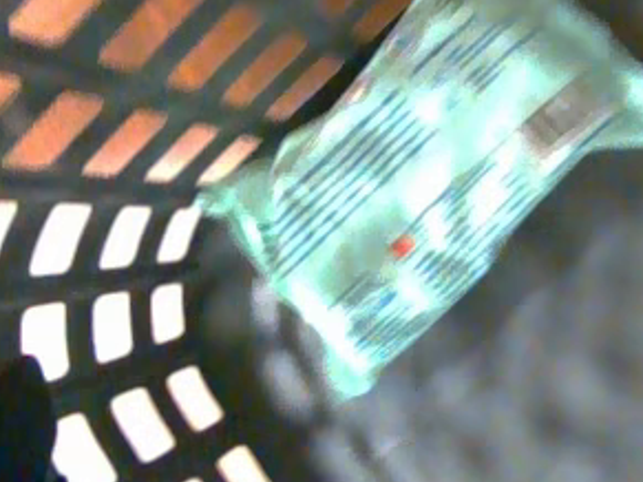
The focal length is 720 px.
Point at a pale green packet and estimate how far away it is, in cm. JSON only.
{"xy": [438, 149], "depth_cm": 19.6}
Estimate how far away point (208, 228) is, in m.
0.237
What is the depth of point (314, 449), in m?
0.234
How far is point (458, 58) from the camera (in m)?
0.196
